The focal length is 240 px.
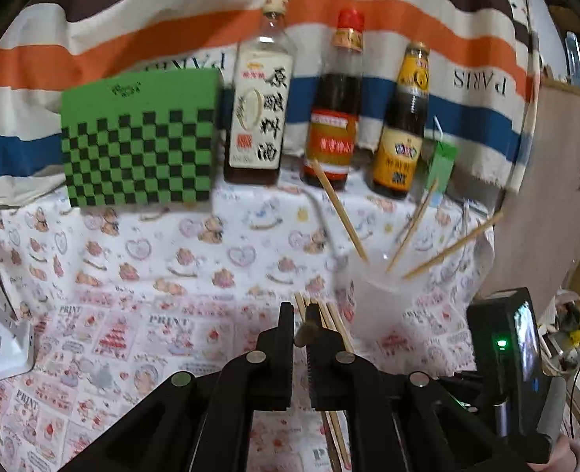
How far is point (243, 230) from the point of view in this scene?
281 mm

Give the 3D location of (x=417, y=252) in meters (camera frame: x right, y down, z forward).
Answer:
(0.215, 0.027, 0.365)

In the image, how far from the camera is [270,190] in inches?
10.98

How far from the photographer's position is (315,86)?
0.266m

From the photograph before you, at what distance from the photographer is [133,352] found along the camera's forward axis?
205 mm

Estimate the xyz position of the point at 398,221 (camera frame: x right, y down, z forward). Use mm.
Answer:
(155, -22, 321)

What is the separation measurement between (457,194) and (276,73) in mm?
404

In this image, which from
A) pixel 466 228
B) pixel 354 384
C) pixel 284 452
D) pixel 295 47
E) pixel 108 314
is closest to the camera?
pixel 354 384

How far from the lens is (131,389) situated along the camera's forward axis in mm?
166

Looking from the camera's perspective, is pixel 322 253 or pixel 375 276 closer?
pixel 375 276

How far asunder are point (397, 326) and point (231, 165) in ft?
1.005

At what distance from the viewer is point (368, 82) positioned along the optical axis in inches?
10.97

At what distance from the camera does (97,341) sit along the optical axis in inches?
7.86

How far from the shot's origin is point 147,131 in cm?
17.9

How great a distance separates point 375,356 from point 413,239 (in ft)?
0.634

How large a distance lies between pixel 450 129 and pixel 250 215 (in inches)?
14.90

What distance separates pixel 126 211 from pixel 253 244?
16.2cm

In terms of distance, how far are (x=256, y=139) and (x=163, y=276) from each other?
20.7 centimetres

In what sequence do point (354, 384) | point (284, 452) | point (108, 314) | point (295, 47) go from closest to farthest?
point (354, 384), point (284, 452), point (295, 47), point (108, 314)

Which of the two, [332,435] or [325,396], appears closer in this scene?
[325,396]

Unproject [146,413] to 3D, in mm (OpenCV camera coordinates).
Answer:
(-40, 48, 44)

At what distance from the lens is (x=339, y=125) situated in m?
0.268

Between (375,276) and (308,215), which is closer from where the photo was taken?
(375,276)
